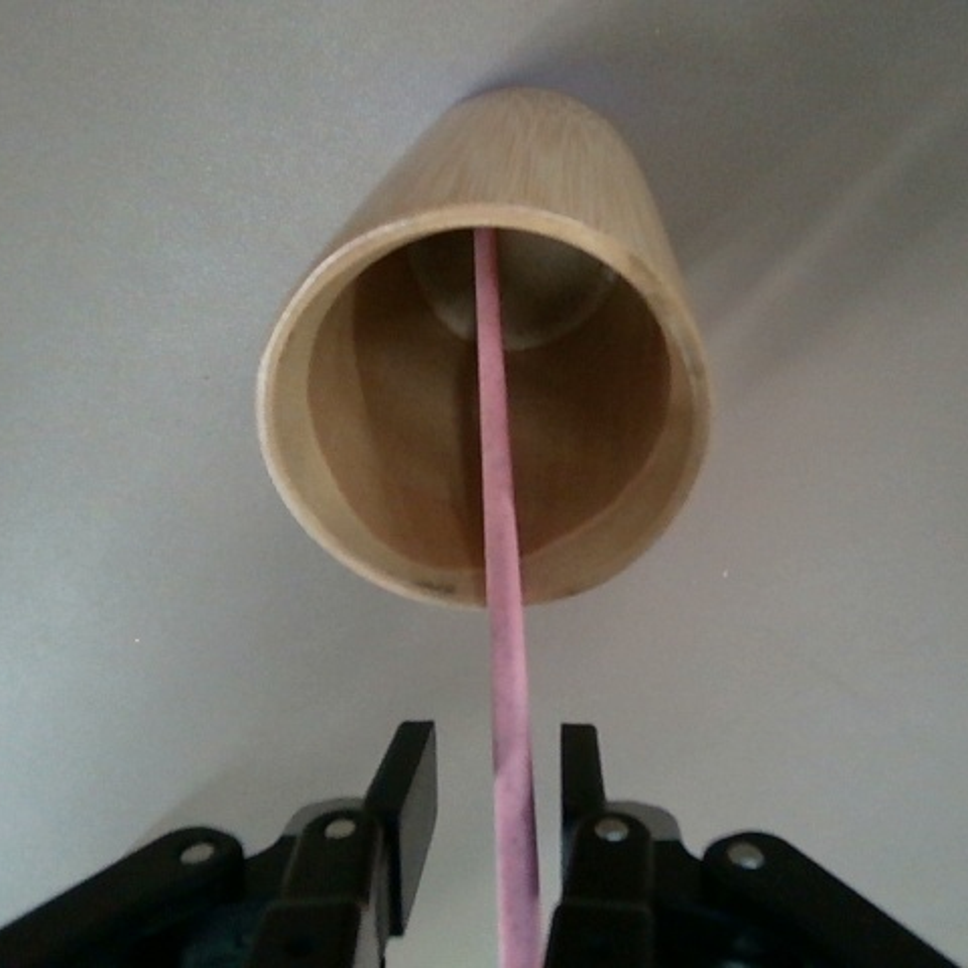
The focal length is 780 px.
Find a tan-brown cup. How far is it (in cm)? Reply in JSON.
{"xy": [368, 382], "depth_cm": 18.4}
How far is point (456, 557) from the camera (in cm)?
16.8
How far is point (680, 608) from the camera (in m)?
0.336
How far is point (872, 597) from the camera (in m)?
0.331
